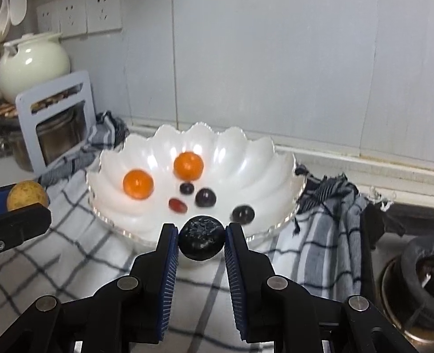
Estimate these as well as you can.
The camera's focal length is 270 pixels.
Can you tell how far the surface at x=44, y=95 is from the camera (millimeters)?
Approx. 376 mm.
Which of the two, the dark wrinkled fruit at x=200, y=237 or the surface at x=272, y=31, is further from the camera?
The surface at x=272, y=31.
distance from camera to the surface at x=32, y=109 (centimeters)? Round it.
Approx. 37 cm.
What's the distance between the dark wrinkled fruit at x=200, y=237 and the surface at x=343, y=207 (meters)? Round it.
Approx. 0.27 m.
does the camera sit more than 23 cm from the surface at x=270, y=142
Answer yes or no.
Yes.
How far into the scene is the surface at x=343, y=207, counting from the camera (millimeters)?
Approx. 330 mm.
